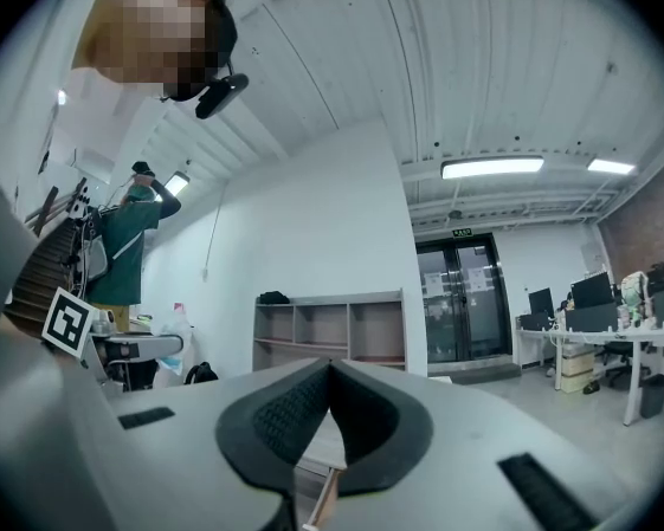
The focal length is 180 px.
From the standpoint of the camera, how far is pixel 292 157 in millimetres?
1599

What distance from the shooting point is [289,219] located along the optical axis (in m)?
1.34

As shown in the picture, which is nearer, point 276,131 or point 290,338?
point 290,338

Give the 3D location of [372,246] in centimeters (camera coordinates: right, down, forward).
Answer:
(23.3, -11.0, 101.2)

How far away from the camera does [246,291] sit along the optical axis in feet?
4.34

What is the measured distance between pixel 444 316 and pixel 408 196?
226.1 centimetres

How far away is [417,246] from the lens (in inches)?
138.23

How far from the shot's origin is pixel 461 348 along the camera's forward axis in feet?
8.76

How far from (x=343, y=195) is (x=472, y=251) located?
10.810 feet

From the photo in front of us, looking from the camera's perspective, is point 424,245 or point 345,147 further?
point 424,245

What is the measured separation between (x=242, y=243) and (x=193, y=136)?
4.498ft

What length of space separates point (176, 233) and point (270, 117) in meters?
2.48

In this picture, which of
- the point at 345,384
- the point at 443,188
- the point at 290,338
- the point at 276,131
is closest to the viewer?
the point at 345,384

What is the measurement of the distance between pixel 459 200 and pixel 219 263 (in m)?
3.12

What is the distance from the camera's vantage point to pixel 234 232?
1.61 metres

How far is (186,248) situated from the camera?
81.60 inches

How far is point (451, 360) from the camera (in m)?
2.68

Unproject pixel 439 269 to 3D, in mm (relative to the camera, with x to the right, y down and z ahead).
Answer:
(2128, 61, 3213)

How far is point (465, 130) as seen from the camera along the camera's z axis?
1322mm

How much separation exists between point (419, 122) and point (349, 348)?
2016mm

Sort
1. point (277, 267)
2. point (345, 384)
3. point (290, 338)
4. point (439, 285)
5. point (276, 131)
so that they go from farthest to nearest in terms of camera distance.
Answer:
point (439, 285)
point (276, 131)
point (277, 267)
point (290, 338)
point (345, 384)

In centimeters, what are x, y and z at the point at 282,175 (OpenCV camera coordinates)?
(-47.1, -86.1, 156.5)

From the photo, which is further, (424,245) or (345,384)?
(424,245)
